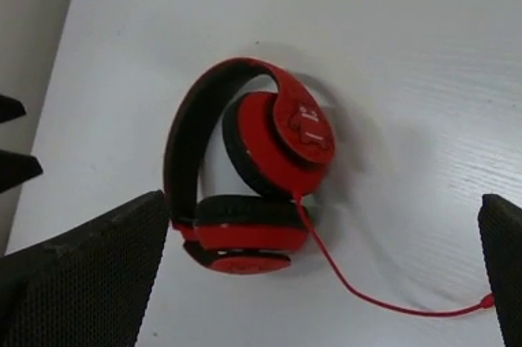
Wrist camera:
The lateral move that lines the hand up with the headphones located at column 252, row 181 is 6 centimeters left.
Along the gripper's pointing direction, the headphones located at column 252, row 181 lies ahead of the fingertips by 14 centimeters.
